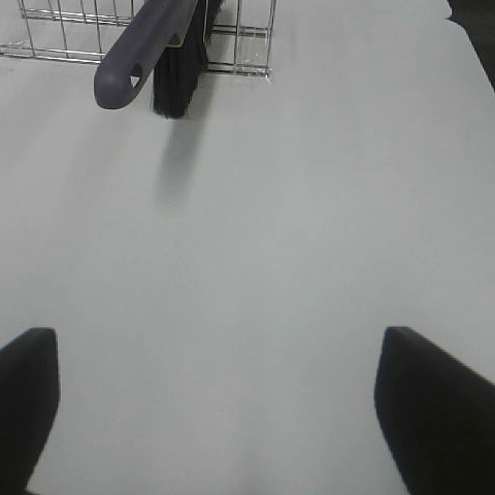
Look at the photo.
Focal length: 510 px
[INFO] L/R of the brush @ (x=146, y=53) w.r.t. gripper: left
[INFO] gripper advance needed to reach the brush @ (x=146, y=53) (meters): 0.329
